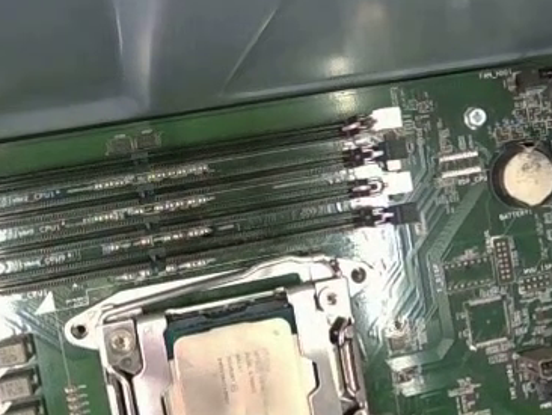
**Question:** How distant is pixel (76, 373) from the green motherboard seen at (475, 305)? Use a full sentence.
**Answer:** Measured in 3D, the distance from the green motherboard seen at (475, 305) to pixel (76, 373) is 13.9 centimetres.

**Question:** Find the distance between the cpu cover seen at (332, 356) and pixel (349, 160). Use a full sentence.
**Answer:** The distance of the cpu cover seen at (332, 356) from pixel (349, 160) is about 6.5 centimetres.

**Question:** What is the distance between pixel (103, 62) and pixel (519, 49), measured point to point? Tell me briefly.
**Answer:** From pixel (103, 62) to pixel (519, 49) it is 13.7 centimetres.

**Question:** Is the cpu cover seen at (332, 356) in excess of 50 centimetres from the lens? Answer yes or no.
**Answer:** no

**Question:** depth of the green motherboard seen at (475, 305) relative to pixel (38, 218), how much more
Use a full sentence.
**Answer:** Along the optical axis, the green motherboard seen at (475, 305) lies beyond pixel (38, 218) by 3.5 centimetres.

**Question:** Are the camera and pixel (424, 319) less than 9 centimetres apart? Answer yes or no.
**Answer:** no

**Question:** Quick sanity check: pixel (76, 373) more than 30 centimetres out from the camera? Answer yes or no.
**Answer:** no

